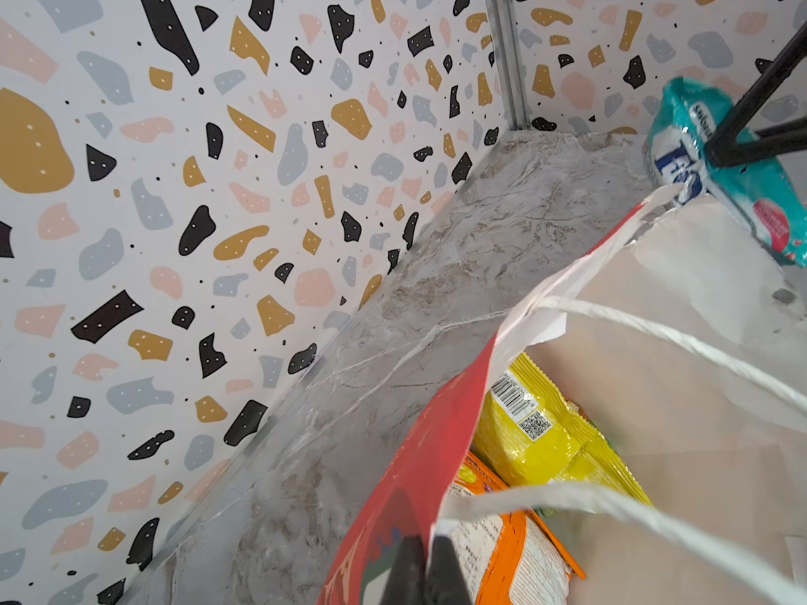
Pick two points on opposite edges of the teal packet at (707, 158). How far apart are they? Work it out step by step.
Physical size ≈ 12.1 cm
Edges: (662, 100), (787, 263)
Size in the image = √((787 − 662)² + (263 − 100)²) = 205 px
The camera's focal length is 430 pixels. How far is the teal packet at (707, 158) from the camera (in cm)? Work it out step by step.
Distance = focal length × physical size ÷ size in the image = 430 × 12.1 ÷ 205 = 25.4 cm
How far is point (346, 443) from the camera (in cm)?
45.9
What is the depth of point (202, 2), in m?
0.379
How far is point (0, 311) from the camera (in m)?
0.328
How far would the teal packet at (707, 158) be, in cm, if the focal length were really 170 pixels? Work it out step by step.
Distance = focal length × physical size ÷ size in the image = 170 × 12.1 ÷ 205 = 10.0 cm
